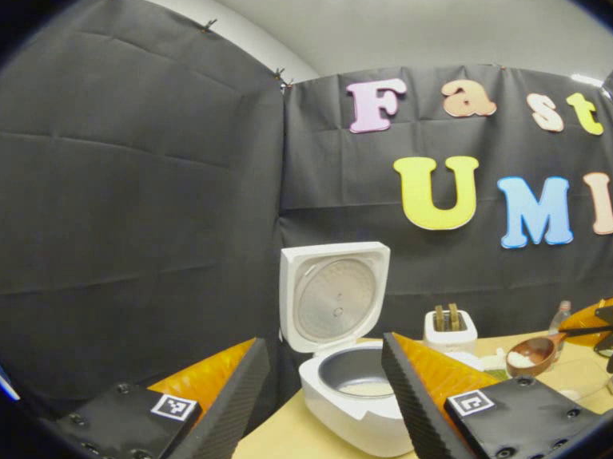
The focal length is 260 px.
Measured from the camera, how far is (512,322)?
0.729m

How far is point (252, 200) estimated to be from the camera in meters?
1.110

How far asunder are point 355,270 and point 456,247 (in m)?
0.591

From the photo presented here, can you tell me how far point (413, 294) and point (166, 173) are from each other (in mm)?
1047

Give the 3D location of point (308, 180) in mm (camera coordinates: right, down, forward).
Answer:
(10, -261, 1184)

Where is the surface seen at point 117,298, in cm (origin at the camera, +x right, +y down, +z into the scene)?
(-54.4, 22.4, 55.6)

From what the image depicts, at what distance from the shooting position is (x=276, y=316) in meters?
1.150

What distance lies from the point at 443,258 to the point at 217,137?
1053 mm

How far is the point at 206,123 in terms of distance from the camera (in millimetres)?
876

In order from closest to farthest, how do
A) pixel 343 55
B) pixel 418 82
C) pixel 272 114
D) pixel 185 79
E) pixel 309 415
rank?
1. pixel 309 415
2. pixel 185 79
3. pixel 418 82
4. pixel 272 114
5. pixel 343 55

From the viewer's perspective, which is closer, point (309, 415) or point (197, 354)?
point (309, 415)

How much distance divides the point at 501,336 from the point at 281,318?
37.21 inches

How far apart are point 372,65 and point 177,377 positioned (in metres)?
3.367

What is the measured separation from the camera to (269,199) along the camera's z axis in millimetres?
1207

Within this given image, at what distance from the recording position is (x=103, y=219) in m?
0.540

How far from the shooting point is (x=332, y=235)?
1.099 metres

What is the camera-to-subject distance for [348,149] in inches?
43.75

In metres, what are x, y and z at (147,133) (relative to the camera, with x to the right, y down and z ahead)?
(-0.516, -0.346, 0.651)

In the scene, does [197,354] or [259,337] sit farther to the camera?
[259,337]

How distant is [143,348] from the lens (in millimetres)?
592

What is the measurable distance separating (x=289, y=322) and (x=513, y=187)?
0.989 m

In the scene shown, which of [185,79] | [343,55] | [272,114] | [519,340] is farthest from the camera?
[343,55]

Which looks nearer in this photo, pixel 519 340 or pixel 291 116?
pixel 519 340
